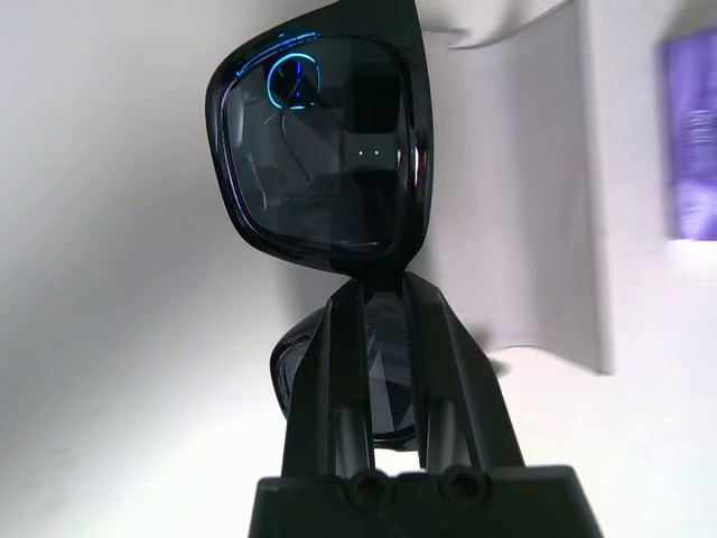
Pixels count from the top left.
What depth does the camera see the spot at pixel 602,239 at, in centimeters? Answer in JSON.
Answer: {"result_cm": 23.8}
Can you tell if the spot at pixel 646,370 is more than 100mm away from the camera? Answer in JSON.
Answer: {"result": true}
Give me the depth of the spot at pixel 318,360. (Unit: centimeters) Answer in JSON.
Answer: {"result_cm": 9.4}
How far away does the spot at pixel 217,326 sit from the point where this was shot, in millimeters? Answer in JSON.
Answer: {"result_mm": 169}
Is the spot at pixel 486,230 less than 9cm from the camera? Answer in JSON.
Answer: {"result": false}
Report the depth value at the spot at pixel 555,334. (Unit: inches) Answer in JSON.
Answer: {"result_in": 9.2}
